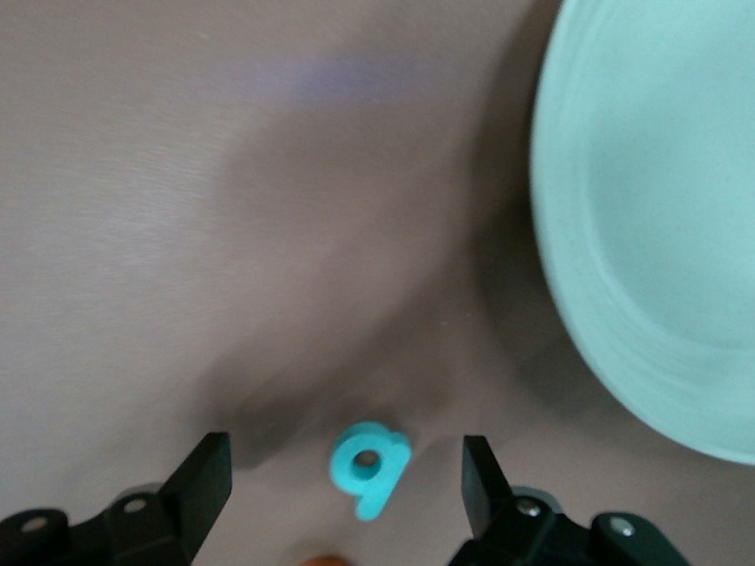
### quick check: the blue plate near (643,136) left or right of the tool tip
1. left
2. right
2

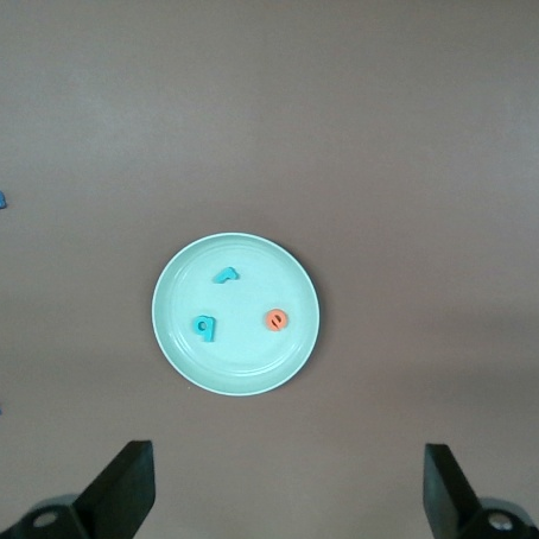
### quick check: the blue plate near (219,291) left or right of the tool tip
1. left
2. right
1

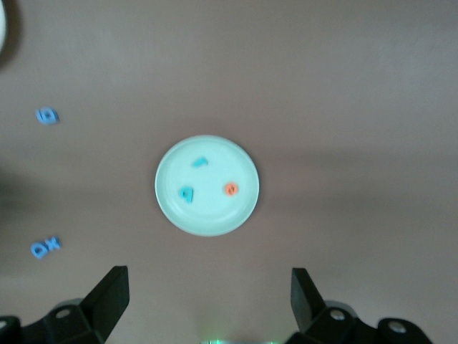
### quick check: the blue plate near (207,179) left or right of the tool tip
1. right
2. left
2

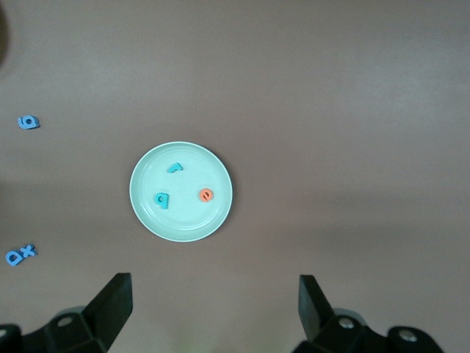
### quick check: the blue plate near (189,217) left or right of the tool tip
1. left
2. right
1

